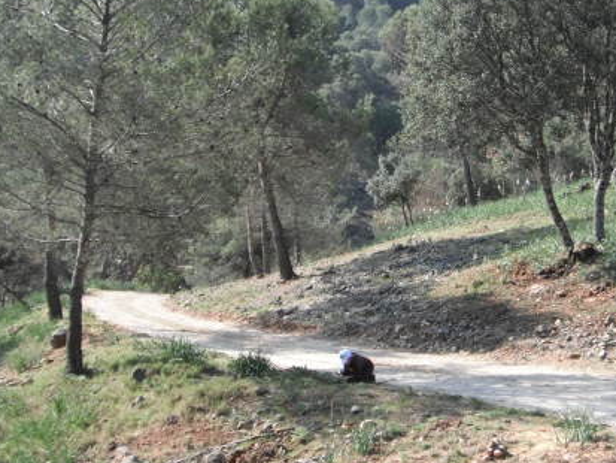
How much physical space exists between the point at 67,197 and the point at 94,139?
213 centimetres

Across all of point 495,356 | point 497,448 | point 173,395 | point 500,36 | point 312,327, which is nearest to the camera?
point 497,448

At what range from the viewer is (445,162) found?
1900 inches

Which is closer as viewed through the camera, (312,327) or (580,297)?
(580,297)

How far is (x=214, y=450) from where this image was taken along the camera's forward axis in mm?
9112

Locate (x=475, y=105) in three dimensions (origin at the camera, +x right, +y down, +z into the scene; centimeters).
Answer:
(344, -257, 1564)

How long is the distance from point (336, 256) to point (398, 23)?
109 feet

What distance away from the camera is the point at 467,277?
17.7m

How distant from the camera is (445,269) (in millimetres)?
19598

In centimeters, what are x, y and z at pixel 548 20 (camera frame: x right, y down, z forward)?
(482, -421, 1530)

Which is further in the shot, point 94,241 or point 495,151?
point 495,151

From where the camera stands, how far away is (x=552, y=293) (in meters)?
14.8

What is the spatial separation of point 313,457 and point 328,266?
17311mm

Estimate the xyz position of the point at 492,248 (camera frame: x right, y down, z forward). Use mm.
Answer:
(5033, 475, 20411)

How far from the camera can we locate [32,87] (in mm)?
12674

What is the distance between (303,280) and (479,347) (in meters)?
10.2

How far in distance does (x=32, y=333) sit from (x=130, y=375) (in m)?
7.14

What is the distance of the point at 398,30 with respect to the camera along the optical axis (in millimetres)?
56758

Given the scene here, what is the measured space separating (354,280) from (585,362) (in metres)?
10.1

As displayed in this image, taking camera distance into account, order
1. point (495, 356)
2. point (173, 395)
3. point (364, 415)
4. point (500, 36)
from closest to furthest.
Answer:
1. point (364, 415)
2. point (173, 395)
3. point (495, 356)
4. point (500, 36)

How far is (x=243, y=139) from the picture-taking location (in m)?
14.2

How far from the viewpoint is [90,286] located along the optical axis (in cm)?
3447
